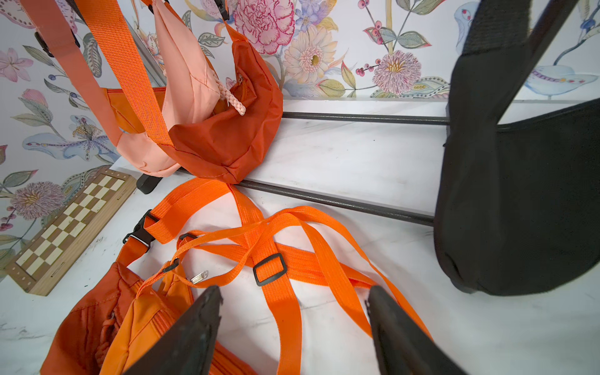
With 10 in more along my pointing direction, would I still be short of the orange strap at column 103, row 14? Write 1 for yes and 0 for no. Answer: 0
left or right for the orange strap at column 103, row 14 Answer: Horizontally, the orange strap at column 103, row 14 is offset from the gripper to the left.
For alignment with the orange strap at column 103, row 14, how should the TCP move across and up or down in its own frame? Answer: The in-plane displacement from the gripper axis to the orange strap at column 103, row 14 amounts to 7.7 in left and 5.2 in up.
